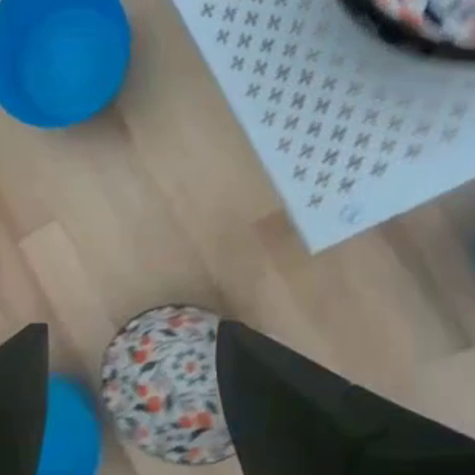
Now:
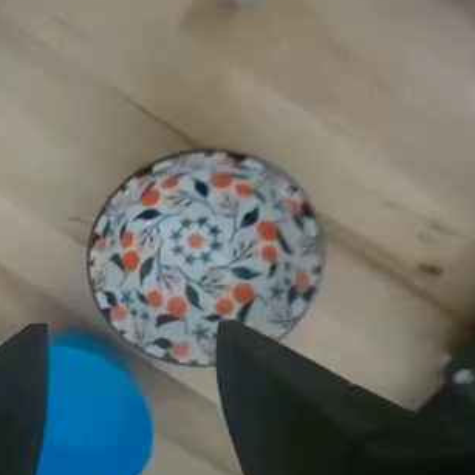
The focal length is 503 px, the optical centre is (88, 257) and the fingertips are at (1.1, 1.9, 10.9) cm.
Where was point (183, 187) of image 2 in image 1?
[199, 328]
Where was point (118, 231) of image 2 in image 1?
[142, 332]
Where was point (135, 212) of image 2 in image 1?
[160, 326]
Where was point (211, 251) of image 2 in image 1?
[197, 379]
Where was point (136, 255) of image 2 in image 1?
[145, 354]
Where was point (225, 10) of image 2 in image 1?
[284, 230]
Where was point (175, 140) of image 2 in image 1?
[211, 297]
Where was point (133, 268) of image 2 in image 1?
[139, 362]
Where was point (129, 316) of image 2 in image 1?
[118, 391]
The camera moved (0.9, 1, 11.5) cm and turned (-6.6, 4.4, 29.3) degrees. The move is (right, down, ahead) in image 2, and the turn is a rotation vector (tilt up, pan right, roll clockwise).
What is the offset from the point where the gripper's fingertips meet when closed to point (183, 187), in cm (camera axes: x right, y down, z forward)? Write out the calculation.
Match in image 1: (199, 328)
Lens distortion: small
With the camera's turn undone = (199, 328) rotated by (6.6, -4.4, -29.3) degrees = (166, 219)
Disparity in y = 219 - 187 = 32 px
Pixels from centre = 219 - 257 = -38 px
Depth = (focal length * move down - pixels from centre * move ahead) / disparity = (503 * 1 - (-38) * 11.5) / 32 = (503 - (-437)) / 32 = 940 / 32 = 29.4 cm
Right of the camera = (x - centre x) * depth / focal length = (183 - 88) * 29.4 / 503 = 5.6 cm
Down from the camera = (y - centre y) * depth / focal length = (187 - 257) * 29.4 / 503 = -4.1 cm
Offset = (right, down, depth) - fingertips = (5.6, -4.1, 29.4) - (1.1, 1.9, 10.9) = (4.5, -6.0, 18.5) cm
Is that point where the fingertips would close? no
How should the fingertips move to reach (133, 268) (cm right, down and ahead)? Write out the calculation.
Match in image 1: (139, 362)
Lens distortion: small
With the camera's turn undone = (139, 362) rotated by (6.6, -4.4, -29.3) degrees = (131, 277)
Disparity in y = 277 - 268 = 9 px, too small to triangulate
Depth ≈ 30.6 cm
Right of the camera = (x - centre x) * depth / focal length = (133 - 88) * 30.6 / 503 = 2.7 cm
Down from the camera = (y - centre y) * depth / focal length = (268 - 257) * 30.6 / 503 = 0.7 cm
Offset = (right, down, depth) - fingertips = (2.7, 0.7, 30.6) - (1.1, 1.9, 10.9) = (1.6, -1.2, 19.7) cm
Is that point where the fingertips would close? no
